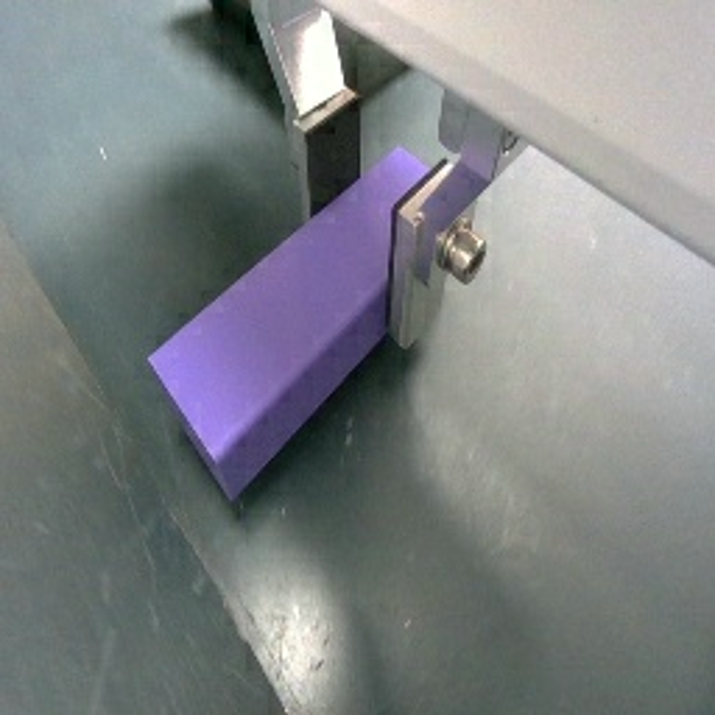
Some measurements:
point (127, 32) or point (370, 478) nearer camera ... Point (370, 478).
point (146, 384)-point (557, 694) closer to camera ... Point (557, 694).
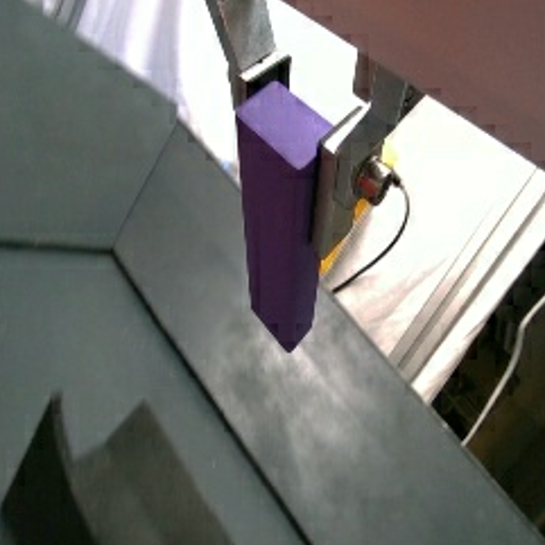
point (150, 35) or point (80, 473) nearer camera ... Point (80, 473).
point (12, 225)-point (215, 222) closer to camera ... Point (12, 225).
